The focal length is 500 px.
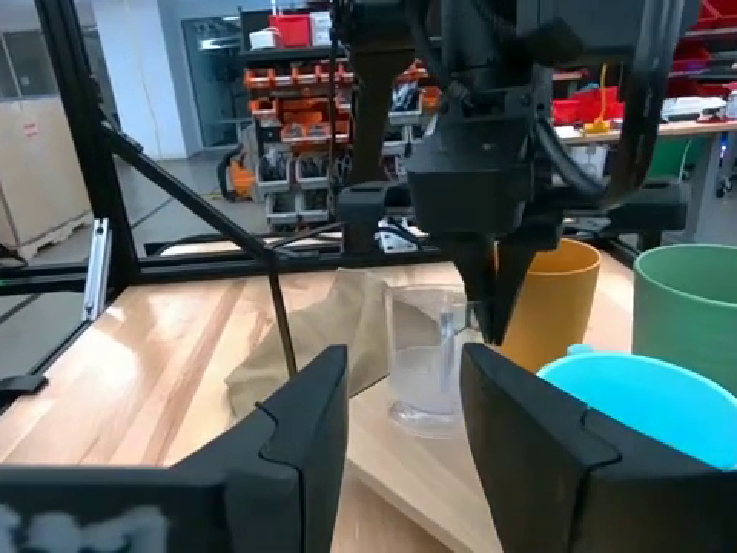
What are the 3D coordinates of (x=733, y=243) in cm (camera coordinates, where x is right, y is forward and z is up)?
(198.5, 274.8, 17.9)

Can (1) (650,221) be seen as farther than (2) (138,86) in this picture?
No

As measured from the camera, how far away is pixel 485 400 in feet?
0.293

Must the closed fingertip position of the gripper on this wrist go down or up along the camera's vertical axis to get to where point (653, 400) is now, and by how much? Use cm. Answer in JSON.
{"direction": "down", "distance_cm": 3.8}

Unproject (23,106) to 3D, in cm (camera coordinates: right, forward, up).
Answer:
(-233.3, 328.6, 114.7)

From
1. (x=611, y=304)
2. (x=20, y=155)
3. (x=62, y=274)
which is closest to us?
(x=611, y=304)

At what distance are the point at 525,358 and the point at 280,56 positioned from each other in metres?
1.960

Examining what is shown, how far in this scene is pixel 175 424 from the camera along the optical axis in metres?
0.417

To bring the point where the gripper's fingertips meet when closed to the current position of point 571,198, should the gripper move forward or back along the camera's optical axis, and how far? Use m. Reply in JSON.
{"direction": "forward", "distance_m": 0.125}

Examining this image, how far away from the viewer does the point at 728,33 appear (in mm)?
3535

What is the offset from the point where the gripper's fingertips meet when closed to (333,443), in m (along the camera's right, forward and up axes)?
(-0.013, -0.029, -0.008)

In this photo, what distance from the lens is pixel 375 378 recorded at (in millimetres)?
441

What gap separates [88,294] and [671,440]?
0.649m

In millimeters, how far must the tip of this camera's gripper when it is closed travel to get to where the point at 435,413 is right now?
228

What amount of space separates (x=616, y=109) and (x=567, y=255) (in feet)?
7.581

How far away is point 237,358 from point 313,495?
0.465 m

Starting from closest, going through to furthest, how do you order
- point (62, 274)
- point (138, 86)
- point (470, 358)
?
1. point (470, 358)
2. point (62, 274)
3. point (138, 86)

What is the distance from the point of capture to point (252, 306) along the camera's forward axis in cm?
61.9

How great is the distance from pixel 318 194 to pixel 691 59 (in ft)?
10.283

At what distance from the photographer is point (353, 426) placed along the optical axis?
33.9 centimetres

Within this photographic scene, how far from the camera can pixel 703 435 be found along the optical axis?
0.696ft

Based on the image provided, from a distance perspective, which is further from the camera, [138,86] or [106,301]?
[138,86]

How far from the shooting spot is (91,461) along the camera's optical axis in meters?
0.381

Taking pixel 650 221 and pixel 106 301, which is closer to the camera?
pixel 650 221

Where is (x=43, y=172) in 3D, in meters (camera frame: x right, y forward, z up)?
(-2.286, 3.423, 0.729)

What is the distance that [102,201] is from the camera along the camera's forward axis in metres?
0.665

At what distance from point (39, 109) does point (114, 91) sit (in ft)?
5.119
